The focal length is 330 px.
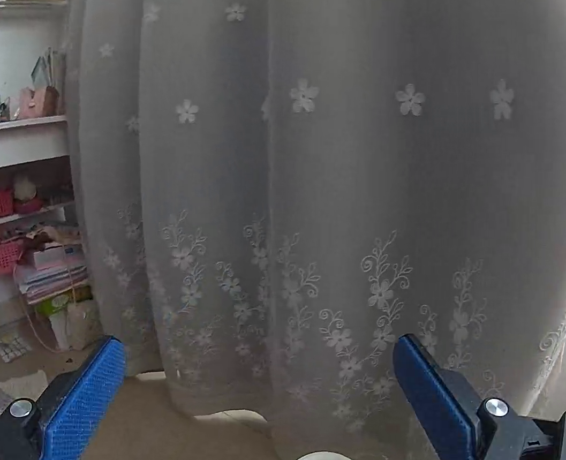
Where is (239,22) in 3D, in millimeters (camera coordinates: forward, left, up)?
(456, 64, 338)

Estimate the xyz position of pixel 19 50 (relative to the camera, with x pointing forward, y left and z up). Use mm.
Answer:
(849, 1025, 745)

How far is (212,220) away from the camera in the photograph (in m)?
0.544

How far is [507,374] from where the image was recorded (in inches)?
9.71

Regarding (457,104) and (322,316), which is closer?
(457,104)

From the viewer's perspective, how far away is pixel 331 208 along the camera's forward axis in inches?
14.95

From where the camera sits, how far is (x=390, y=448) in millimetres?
448

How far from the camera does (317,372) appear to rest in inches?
16.92

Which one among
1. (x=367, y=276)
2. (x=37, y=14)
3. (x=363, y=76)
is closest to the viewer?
(x=363, y=76)

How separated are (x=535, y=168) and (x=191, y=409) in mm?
749

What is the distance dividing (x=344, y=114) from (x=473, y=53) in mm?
166

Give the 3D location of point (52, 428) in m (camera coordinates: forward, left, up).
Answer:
(0.053, 0.054, -0.046)

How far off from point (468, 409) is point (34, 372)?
112.9cm

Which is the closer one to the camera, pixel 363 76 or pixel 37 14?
pixel 363 76

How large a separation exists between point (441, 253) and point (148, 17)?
571mm

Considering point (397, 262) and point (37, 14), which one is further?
point (37, 14)

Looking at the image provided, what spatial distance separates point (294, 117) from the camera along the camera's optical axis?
0.360 metres

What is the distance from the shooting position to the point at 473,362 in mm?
291

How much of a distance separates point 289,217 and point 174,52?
1.106 ft

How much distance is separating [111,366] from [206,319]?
522mm

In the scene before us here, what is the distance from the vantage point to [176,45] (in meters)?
0.462

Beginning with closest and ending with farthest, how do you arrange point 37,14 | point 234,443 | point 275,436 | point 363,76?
point 363,76 < point 275,436 < point 234,443 < point 37,14

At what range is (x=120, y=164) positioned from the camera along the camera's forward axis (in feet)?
2.156
